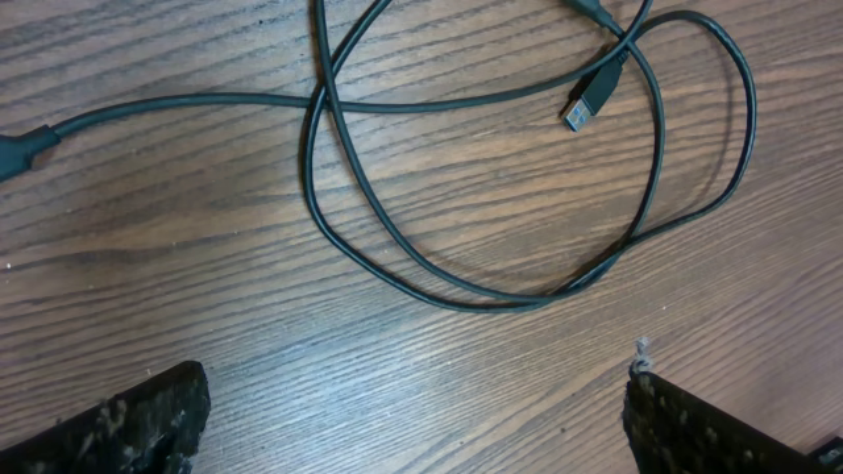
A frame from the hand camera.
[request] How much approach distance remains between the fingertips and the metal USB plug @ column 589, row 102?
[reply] It's 0.159 metres.
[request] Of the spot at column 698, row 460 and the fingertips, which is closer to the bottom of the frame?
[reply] The spot at column 698, row 460 is nearer the bottom of the frame than the fingertips.
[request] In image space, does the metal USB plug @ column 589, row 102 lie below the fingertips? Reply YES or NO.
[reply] NO.
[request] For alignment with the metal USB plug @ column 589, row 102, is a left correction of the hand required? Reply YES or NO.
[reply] NO
